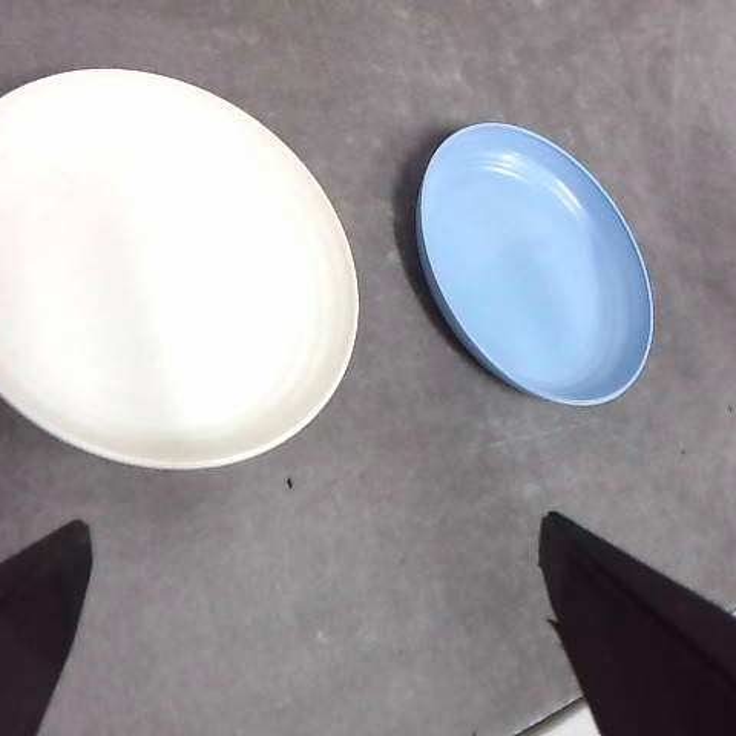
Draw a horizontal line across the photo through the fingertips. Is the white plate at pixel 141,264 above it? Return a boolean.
True

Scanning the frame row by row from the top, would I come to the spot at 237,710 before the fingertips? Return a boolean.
False

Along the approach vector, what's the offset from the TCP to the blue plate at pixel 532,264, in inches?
14.7in

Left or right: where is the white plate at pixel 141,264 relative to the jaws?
Left

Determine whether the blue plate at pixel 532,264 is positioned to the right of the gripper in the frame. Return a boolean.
True

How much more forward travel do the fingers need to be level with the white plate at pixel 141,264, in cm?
23.6cm

